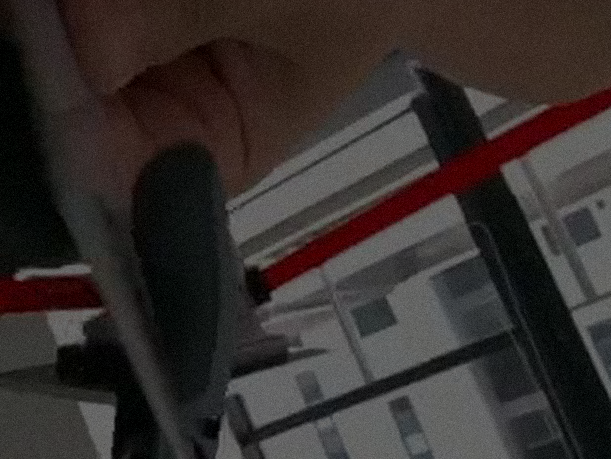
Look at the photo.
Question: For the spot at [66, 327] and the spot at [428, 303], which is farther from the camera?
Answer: The farther one is the spot at [428, 303].

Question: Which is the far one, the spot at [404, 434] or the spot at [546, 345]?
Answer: the spot at [404, 434]

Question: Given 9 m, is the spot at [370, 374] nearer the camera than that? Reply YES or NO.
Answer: YES.

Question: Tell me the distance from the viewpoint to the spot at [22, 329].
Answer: Its depth is about 3.1 m.

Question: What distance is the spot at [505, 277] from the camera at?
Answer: Depth: 3.3 m.

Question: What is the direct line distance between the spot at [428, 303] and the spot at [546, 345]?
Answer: Somewhere around 0.6 m.

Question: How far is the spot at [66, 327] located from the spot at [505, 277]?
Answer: I get 1.6 m.

